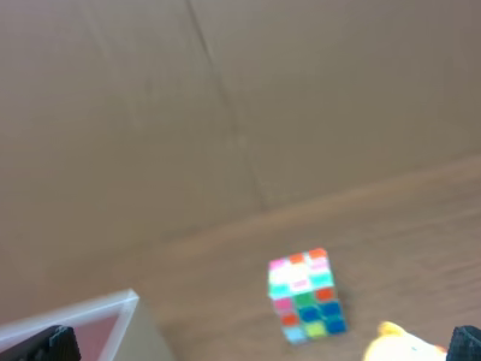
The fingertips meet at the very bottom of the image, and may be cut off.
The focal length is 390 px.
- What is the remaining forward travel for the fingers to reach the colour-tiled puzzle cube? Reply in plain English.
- Looks like 8.2 in.
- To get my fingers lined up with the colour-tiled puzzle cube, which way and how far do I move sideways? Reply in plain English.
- 1.5 in right, more or less.
